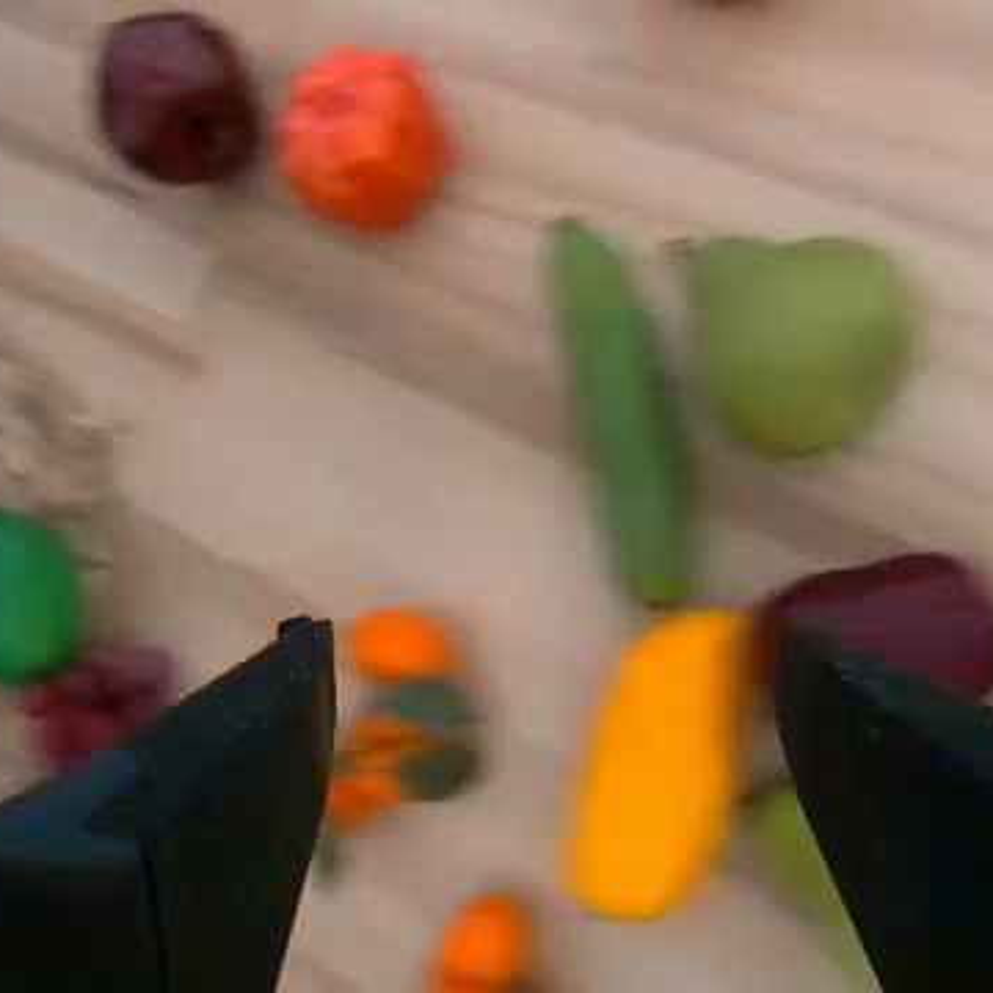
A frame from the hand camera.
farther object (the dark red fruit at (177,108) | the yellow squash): dark red fruit
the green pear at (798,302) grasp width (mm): 71
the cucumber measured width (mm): 38
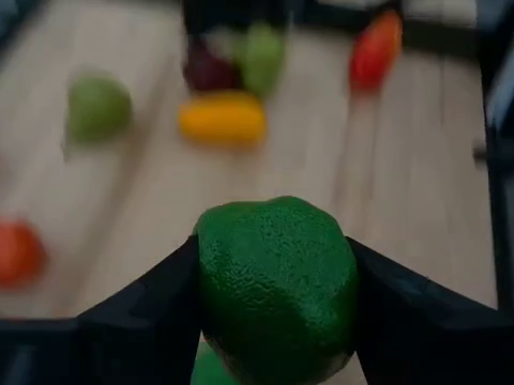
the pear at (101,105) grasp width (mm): 75
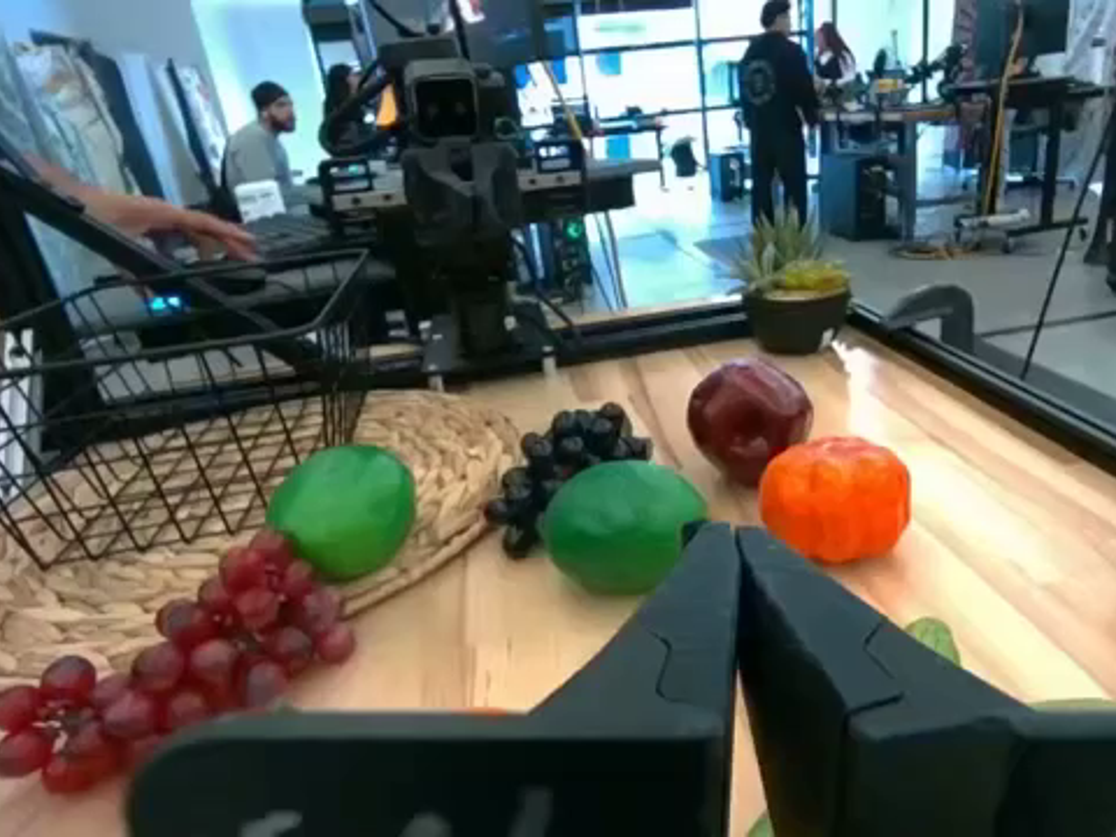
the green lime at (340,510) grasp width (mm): 69
